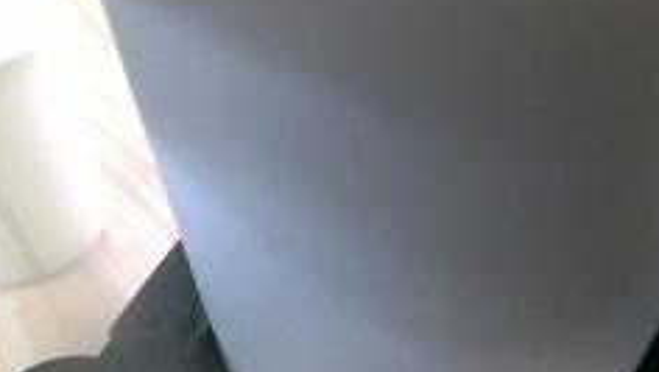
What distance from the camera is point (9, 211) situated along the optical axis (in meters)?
0.204

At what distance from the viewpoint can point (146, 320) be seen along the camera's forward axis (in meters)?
0.073

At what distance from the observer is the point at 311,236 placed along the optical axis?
4.9cm

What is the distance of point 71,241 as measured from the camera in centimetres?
22.8

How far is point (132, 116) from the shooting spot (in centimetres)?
31.0

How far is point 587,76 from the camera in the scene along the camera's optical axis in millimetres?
37

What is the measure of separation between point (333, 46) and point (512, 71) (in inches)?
0.43

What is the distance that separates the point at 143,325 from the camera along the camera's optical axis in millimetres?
72

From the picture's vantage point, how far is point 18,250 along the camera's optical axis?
215mm

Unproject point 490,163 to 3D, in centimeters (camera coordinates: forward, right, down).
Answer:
(4.1, 1.1, -0.1)

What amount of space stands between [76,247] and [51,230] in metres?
0.015

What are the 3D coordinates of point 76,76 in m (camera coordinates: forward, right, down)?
(0.338, -0.136, -0.058)

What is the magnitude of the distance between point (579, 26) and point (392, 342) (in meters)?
0.032

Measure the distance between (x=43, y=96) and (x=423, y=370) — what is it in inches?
6.84

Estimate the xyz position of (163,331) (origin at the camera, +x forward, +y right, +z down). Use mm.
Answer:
(71, -19, 17)

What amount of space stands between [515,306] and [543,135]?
18 mm

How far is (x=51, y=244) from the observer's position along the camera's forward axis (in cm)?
22.2
